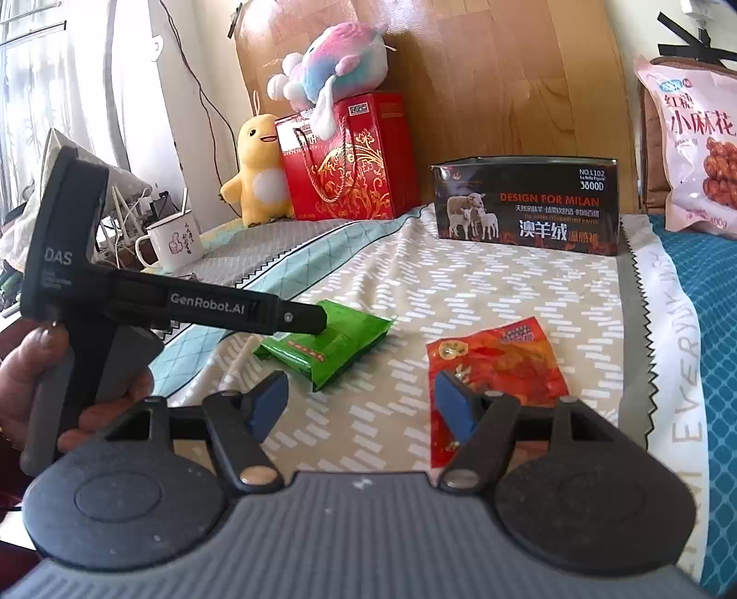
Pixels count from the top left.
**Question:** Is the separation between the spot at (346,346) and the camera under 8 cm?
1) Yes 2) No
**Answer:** 2

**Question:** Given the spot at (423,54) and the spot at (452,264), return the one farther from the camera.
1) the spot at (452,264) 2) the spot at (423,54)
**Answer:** 2

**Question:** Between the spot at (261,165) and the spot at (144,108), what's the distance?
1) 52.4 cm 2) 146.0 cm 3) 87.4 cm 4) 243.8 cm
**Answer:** 1

